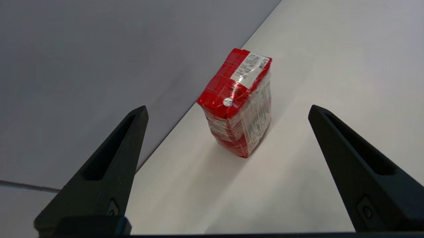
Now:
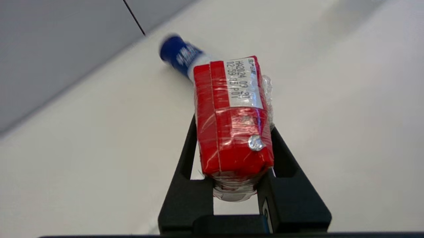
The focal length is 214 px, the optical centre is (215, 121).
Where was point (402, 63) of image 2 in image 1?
out of view
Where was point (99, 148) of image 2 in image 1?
out of view
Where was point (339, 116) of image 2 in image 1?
out of view
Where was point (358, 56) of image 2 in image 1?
out of view
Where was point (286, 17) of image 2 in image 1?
[389, 117]
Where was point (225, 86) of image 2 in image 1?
moved
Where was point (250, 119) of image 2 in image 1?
moved
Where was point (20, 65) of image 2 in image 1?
out of view
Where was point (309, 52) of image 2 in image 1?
out of view
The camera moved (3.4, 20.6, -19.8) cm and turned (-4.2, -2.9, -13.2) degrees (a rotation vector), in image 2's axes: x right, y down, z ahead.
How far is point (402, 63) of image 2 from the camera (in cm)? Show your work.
Same point in image 1: out of view, so can't triangulate
Estimated depth ≈ 30.2 cm
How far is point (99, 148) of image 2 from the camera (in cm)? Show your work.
Same point in image 1: out of view, so can't triangulate
Estimated depth ≈ 32.9 cm
